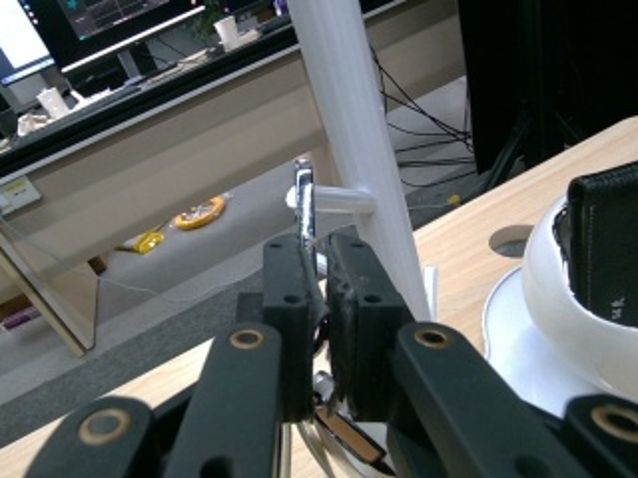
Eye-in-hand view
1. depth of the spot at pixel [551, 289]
23.4 cm, roughly.
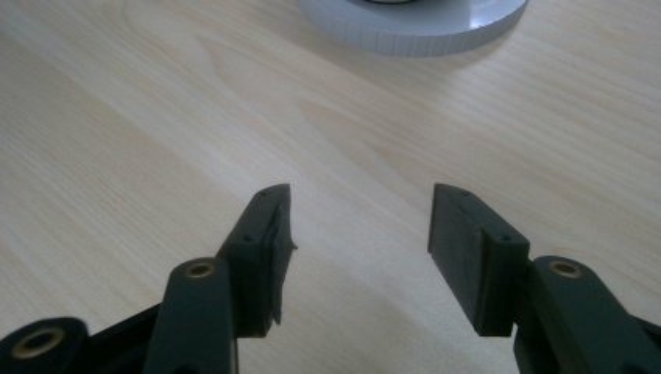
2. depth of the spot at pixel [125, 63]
21.0 cm, roughly.
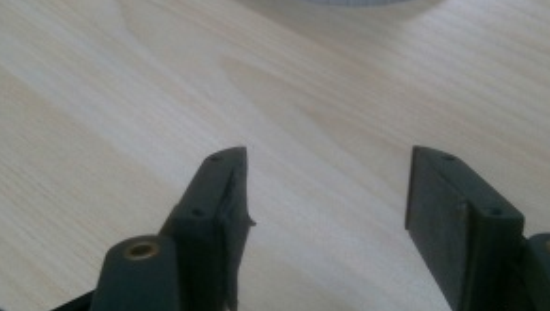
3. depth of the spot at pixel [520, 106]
18.6 cm, roughly.
